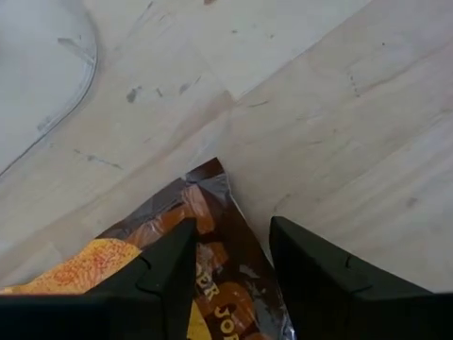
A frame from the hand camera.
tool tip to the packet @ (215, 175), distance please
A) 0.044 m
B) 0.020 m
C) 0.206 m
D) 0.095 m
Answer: B
